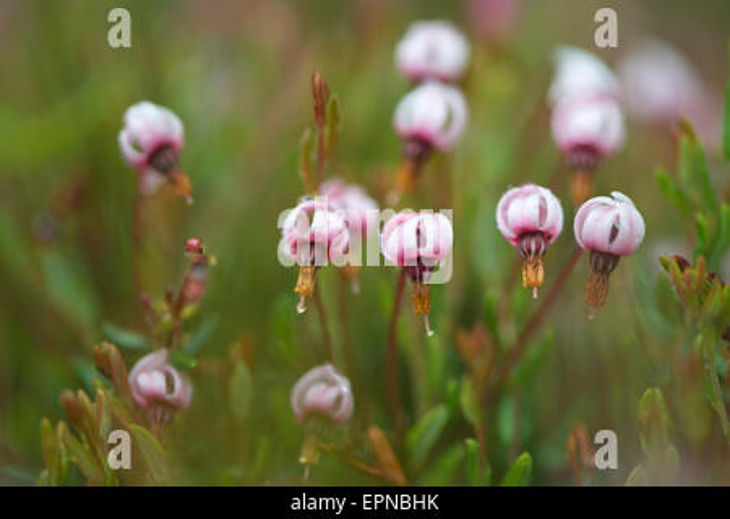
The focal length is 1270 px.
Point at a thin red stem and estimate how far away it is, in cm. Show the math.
Location: (395, 356)
Edges: (396, 427), (401, 270)
Size in pixels = sqrt((401 - 396)^2 + (427 - 270)^2) = 157 px
Real size: about 1.5 cm
Depth = focal length * real size / size in pixels = 1270 * 1.5 / 157 = 12.1 cm
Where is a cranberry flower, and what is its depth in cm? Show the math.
Location: (417, 252)
Edges: (414, 213), (429, 334)
Size in pixels = sqrt((429 - 414)^2 + (334 - 213)^2) = 122 px
Real size: about 1.1 cm
Depth = focal length * real size / size in pixels = 1270 * 1.1 / 122 = 11.5 cm
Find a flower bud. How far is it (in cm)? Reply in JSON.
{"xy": [432, 52], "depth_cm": 13.5}
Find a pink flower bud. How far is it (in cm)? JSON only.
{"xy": [531, 227], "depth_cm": 11.0}
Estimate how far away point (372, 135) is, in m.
0.176
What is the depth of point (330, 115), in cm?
11.6
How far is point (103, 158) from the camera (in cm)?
16.4
